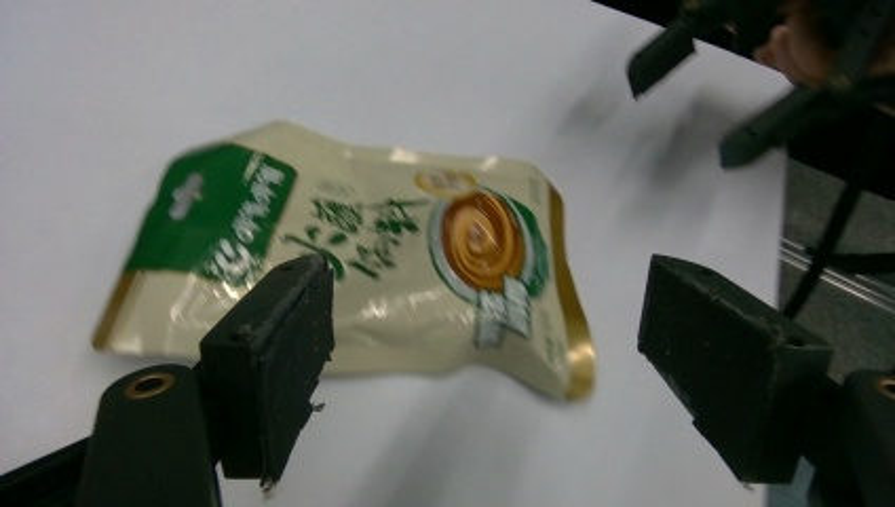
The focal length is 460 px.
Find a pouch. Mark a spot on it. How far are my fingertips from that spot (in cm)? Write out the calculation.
Where the fingertips would meet: pixel (486, 284), depth ≈ 11.4 cm
Pouch: pixel (349, 279), depth ≈ 18.5 cm
Forward = object depth - fingertip depth = 18.5 - 11.4 = 7.1 cm
Right of the fingertips ≈ -4.9 cm
Down from the fingertips ≈ 0.3 cm
Total distance = √(forward² + right² + down²) = √(7.1² + (-4.9)² + 0.3²) = 8.6 cm
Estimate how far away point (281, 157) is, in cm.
21.8
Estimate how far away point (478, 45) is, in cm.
32.9
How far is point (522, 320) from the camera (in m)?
0.18
